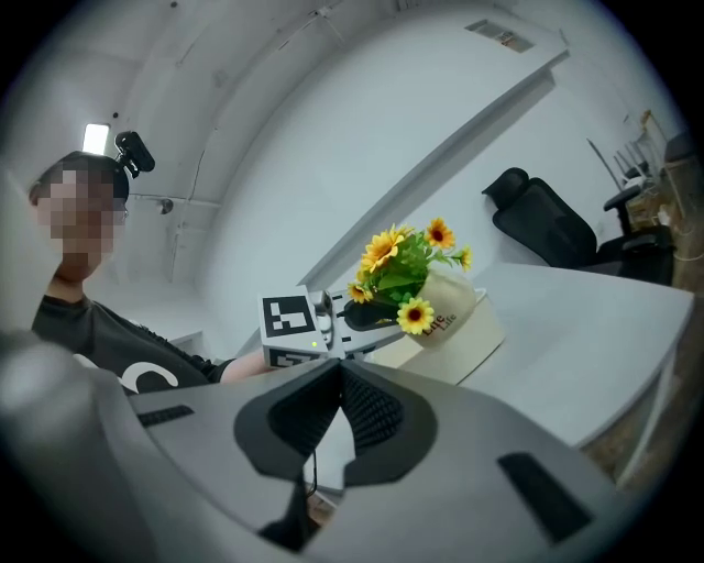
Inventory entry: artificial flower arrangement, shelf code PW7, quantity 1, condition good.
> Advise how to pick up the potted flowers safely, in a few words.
Grip the pot gently, not the petals.
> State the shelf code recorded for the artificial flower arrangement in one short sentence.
The shelf code is PW7.
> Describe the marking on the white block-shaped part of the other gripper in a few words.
Black and white square fiducial marker
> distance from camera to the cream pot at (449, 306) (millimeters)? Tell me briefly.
The cream pot at (449, 306) lies at roughly 193 millimeters from the camera.
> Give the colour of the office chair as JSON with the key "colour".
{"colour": "black"}
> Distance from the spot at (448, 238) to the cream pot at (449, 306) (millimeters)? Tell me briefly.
The cream pot at (449, 306) and the spot at (448, 238) sit about 86 millimeters from each other.
